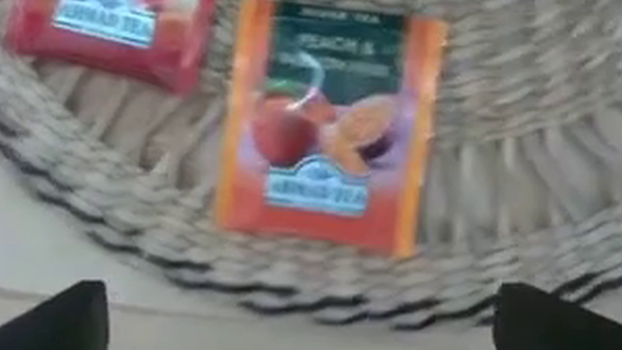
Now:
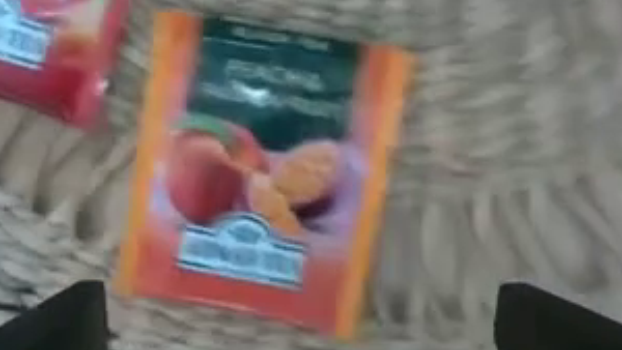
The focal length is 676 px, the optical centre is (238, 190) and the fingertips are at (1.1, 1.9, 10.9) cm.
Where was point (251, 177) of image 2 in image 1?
[322, 127]
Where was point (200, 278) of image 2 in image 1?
[283, 212]
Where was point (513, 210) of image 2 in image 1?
[533, 145]
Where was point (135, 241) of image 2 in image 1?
[229, 184]
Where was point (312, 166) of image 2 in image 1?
[371, 116]
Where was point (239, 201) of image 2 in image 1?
[312, 148]
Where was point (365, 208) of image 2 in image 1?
[415, 148]
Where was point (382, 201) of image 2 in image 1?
[427, 143]
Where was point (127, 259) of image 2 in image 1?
[223, 200]
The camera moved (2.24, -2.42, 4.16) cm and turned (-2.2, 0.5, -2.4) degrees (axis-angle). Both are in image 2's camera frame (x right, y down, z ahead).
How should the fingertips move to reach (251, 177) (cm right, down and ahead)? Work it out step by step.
Same point in image 1: (322, 127)
Lens distortion: small
With the camera's turn undone = (322, 127) rotated by (2.2, -0.5, 2.4) degrees = (319, 104)
Disparity in y = 104 - 177 = -73 px
Pixels from centre = 104 - 190 = -86 px
Depth = (focal length * move down - pixels from centre * move ahead) / disparity = (676 * (-2.42) - (-86) * 4.16) / (-73) = (-1635.92 - (-357.76)) / (-73) = -1278.16 / (-73) = 17.5 cm
Right of the camera = (x - centre x) * depth / focal length = (251 - 238) * 17.5 / 676 = 0.3 cm
Down from the camera = (y - centre y) * depth / focal length = (177 - 190) * 17.5 / 676 = -0.3 cm
From the fingertips = (right, down, depth) - fingertips = (0.3, -0.3, 17.5) - (1.1, 1.9, 10.9) = (-0.8, -2.2, 6.6) cm
Between the fingers? no
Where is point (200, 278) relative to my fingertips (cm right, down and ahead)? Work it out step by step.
Same point in image 1: (283, 212)
Lens distortion: small
With the camera's turn undone = (283, 212) rotated by (2.2, -0.5, 2.4) degrees = (277, 188)
Disparity in y = 188 - 278 = -90 px
Pixels from centre = 188 - 190 = -2 px
Depth = (focal length * move down - pixels from centre * move ahead) / disparity = (676 * (-2.42) - (-2) * 4.16) / (-90) = (-1635.92 - (-8.32)) / (-90) = -1627.6 / (-90) = 18.1 cm
Right of the camera = (x - centre x) * depth / focal length = (200 - 238) * 18.1 / 676 = -1.0 cm
Down from the camera = (y - centre y) * depth / focal length = (278 - 190) * 18.1 / 676 = 2.4 cm
From the fingertips = (right, down, depth) - fingertips = (-1.0, 2.4, 18.1) - (1.1, 1.9, 10.9) = (-2.1, 0.5, 7.2) cm
Between the fingers? no
